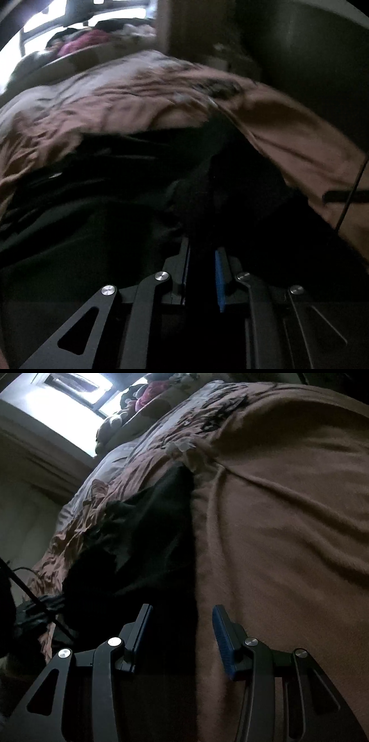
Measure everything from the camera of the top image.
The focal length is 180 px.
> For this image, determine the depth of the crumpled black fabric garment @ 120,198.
approximately 0.225 m
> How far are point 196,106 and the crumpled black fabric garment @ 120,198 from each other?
approximately 0.243 m
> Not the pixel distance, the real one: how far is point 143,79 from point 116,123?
approximately 0.299 m
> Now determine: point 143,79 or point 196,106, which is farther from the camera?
point 143,79
